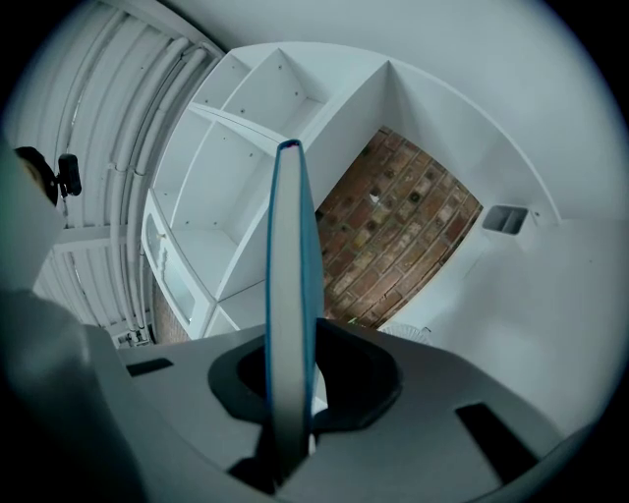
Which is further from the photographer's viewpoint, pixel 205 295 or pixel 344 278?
pixel 344 278

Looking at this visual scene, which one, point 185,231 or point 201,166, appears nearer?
point 201,166

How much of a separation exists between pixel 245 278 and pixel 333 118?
43.5 centimetres

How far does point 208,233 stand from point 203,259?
168 millimetres

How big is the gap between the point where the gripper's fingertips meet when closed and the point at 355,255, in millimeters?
441

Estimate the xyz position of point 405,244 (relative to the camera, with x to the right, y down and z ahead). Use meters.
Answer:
(0.314, -0.013, 0.460)

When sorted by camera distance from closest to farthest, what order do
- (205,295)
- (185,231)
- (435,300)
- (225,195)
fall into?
1. (205,295)
2. (435,300)
3. (185,231)
4. (225,195)

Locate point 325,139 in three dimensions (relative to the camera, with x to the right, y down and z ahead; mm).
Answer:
(23, -203, 241)

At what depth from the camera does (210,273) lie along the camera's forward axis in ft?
1.320

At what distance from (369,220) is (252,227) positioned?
0.380 m

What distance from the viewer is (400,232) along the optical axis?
0.461 meters

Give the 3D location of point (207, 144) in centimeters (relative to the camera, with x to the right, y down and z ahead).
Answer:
(-30.5, -29.8, 32.4)

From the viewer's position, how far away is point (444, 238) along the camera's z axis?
1.355 feet

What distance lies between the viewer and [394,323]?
45.7 cm

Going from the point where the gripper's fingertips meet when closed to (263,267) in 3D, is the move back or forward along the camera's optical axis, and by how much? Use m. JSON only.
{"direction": "forward", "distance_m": 0.360}

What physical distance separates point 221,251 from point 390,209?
2.065 feet

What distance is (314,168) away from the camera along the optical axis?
11.46 inches

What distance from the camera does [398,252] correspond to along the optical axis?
471 mm

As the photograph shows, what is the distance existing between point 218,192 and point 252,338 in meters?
0.573

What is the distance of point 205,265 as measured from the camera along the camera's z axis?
41.0cm

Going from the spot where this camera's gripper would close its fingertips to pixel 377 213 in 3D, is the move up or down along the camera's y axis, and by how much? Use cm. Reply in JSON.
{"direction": "up", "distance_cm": 17.0}

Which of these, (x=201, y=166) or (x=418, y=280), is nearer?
(x=201, y=166)

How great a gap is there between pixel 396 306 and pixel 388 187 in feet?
1.408

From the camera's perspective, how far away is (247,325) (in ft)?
1.148

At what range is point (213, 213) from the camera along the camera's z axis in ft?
1.714

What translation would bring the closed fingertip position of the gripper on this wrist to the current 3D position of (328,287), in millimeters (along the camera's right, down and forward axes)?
(67, 101, 456)

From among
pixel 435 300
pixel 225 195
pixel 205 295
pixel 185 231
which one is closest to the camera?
pixel 205 295
